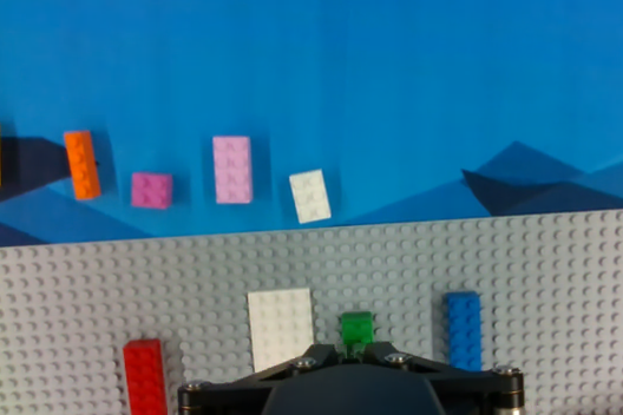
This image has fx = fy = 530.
1. Quick one: is the small green plastic Lego brick at (x=355, y=320) under 3 cm wide? True or false?
True.
